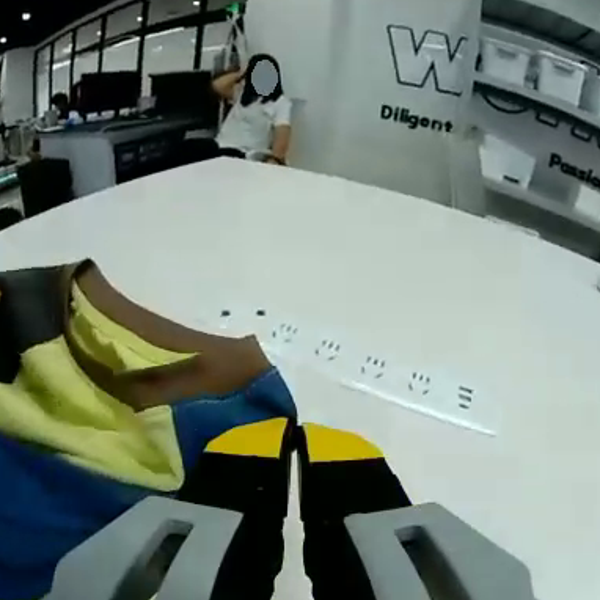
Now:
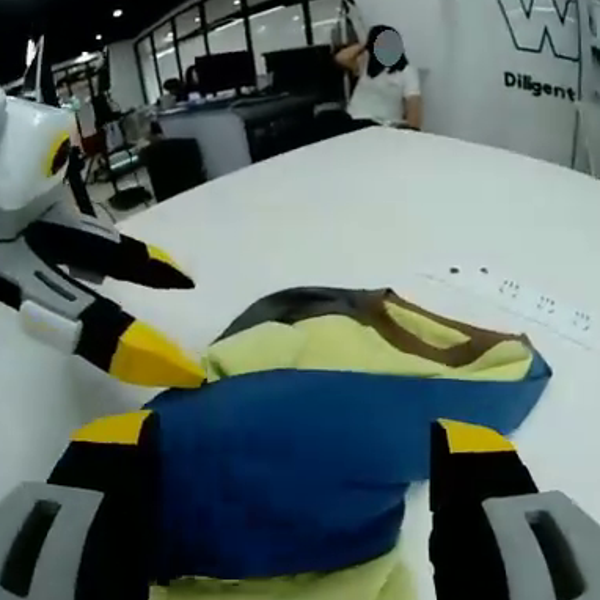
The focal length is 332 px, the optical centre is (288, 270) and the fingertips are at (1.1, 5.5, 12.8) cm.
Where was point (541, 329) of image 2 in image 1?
[314, 378]
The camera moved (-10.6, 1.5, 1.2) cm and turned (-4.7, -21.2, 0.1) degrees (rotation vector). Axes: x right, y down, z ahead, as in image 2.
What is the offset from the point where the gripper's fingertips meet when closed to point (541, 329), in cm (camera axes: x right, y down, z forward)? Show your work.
Match in image 1: (314, 378)
Lens distortion: too large to triangulate
Depth ≈ 22.1 cm
Right of the camera ≈ 21.6 cm
Down from the camera ≈ 5.0 cm
Offset = (right, down, depth) - fingertips = (21.6, 5.0, 22.1) - (1.1, 5.5, 12.8) = (20.5, -0.5, 9.3) cm
Is that point where the fingertips would close? no
